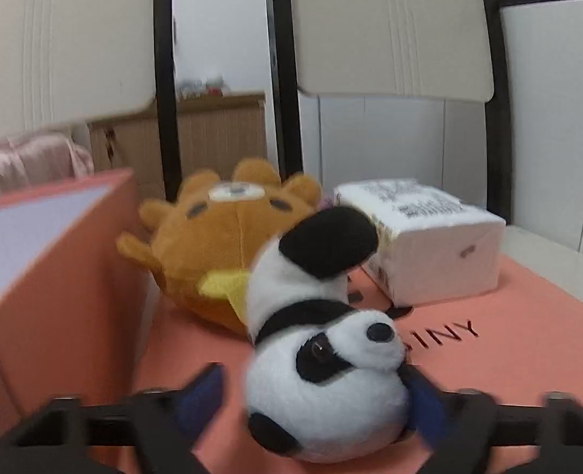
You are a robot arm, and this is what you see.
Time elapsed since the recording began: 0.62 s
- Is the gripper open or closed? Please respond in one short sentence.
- The gripper is open.
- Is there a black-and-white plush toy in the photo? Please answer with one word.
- Yes
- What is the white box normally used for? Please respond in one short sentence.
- It is normally used to hold or package an item.
- Which is at a greater distance from the camera, the panda plush at pixel [327, 399] or the flat salmon lid at pixel [559, 345]?
- The flat salmon lid
- For this image, determine the depth of point [351, 252].
- Approx. 6.2 in
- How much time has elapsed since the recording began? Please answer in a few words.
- 0.62 seconds
- What's the depth of the brown bear plush at pixel [219, 248] in this frame?
- Approx. 8.3 in
- Can you tell if the white packet at pixel [435, 243] is more than 5 in away from the camera? Yes or no?
- Yes
